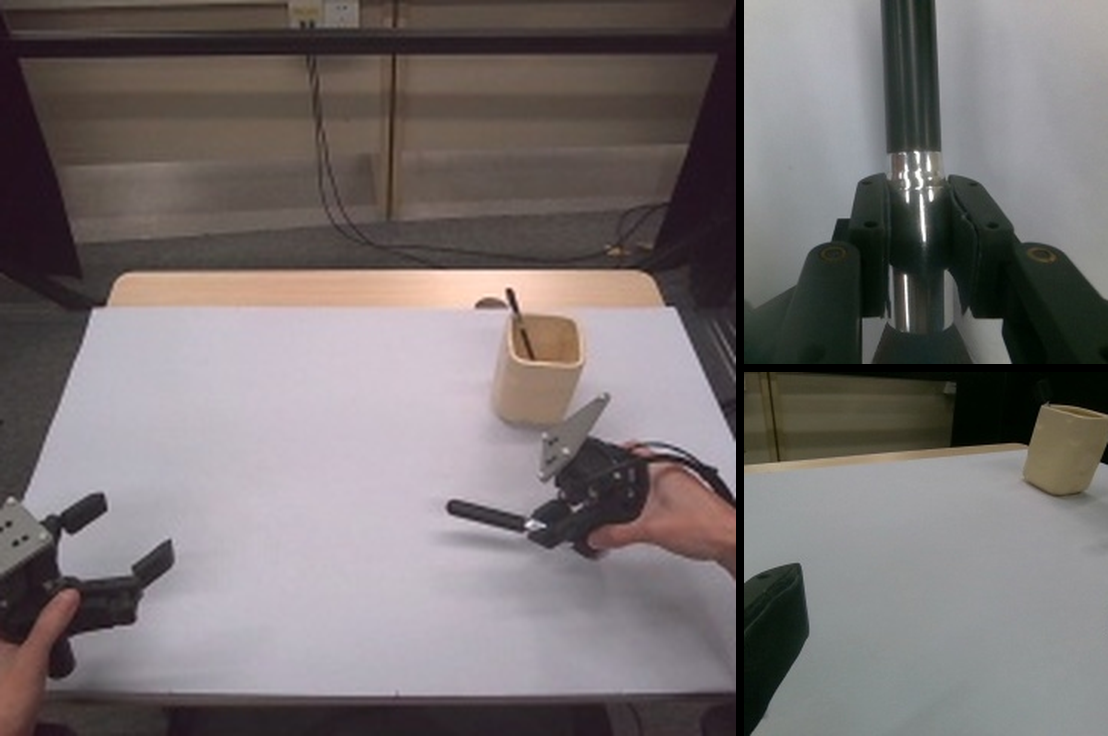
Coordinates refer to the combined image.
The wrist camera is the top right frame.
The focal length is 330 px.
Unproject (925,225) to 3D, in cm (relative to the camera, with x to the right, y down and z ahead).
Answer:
(0.0, 1.1, 8.6)

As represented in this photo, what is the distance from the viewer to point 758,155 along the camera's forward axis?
0.130m

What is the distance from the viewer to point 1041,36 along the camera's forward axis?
0.470 ft

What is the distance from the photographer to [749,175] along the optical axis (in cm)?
12.9

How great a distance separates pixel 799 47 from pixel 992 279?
0.401 feet

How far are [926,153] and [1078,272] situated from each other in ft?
0.144

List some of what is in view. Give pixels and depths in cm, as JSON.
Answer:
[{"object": "black pen", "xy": [911, 91], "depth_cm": 8.6}]

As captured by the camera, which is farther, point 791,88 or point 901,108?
point 791,88

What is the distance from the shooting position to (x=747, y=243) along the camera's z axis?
0.126m

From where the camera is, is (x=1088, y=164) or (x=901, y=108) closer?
(x=901, y=108)

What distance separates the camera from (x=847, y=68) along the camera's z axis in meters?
0.137

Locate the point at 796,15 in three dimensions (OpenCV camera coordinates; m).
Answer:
(-0.057, -0.073, 0.138)

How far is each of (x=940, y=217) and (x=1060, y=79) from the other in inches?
3.55

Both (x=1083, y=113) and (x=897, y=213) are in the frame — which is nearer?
(x=897, y=213)

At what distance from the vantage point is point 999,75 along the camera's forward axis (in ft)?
0.460

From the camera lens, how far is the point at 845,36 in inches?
5.44

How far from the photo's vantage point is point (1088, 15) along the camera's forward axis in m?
0.146

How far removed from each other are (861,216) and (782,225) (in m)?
0.067
